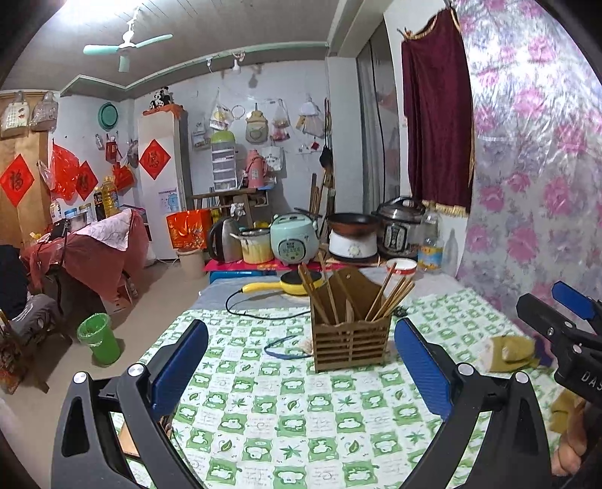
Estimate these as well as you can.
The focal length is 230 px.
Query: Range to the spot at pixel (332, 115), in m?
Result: 2.03
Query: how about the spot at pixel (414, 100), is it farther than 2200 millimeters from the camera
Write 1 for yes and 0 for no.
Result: 0
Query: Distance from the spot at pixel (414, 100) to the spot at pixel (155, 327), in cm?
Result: 212
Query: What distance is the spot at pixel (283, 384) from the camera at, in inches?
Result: 15
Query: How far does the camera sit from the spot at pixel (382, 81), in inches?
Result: 74
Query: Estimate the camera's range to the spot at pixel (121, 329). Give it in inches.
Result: 50
